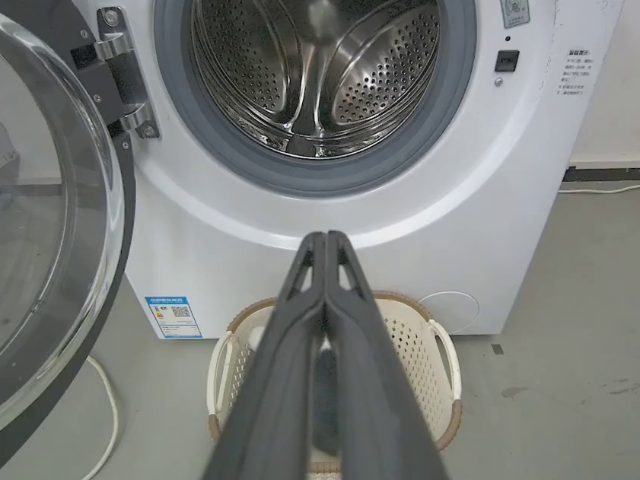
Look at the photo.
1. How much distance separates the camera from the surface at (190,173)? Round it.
It's about 48 cm away.
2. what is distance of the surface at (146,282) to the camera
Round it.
The surface at (146,282) sits about 59 cm away.
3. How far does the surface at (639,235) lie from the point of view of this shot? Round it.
Estimated at 85 cm.
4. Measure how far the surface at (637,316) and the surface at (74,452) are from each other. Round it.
I get 100 cm.
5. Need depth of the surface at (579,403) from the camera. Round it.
Around 57 cm.
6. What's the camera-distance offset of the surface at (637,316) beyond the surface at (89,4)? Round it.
Close to 32 cm.
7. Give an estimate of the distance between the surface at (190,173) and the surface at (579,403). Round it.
Straight line: 68 cm.
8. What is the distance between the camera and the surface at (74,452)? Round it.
About 57 cm.
